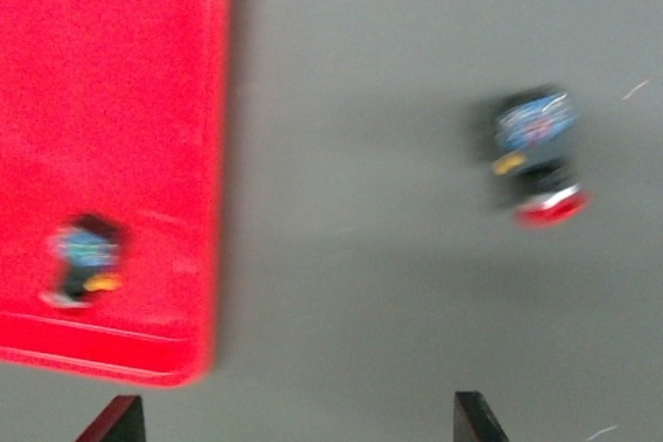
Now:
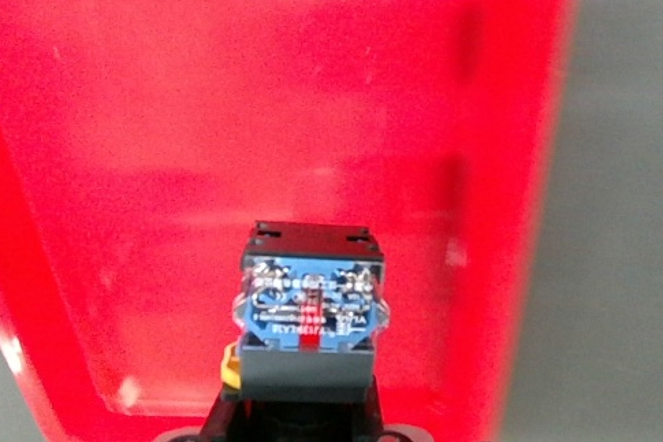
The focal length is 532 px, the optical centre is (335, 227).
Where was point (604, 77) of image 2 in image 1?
[268, 104]
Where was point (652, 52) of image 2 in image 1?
[296, 93]
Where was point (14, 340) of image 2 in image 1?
out of view
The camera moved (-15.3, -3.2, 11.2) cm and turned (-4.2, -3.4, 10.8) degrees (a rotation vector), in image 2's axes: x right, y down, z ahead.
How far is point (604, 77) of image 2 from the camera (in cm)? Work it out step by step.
Same point in image 1: (268, 104)
Lens distortion: small
With the camera's turn undone = (268, 104) rotated by (4.2, 3.4, -10.8) degrees = (273, 75)
Disparity in x = 273 - 604 = -331 px
Pixels from centre = 273 - 335 = -62 px
Depth = (focal length * move right - pixels from centre * move ahead) / disparity = (532 * (-15.3) - (-62) * 11.2) / (-331) = (-8139.6 - (-694.4)) / (-331) = -7445.2 / (-331) = 22.5 cm
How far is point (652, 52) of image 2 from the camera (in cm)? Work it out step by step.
Same point in image 1: (296, 93)
Lens distortion: small
With the camera's turn undone = (296, 93) rotated by (4.2, 3.4, -10.8) degrees = (298, 58)
Disparity in x = 298 - 652 = -354 px
Pixels from centre = 298 - 335 = -37 px
Depth = (focal length * move right - pixels from centre * move ahead) / disparity = (532 * (-15.3) - (-37) * 11.2) / (-354) = (-8139.6 - (-414.4)) / (-354) = -7725.2 / (-354) = 21.8 cm
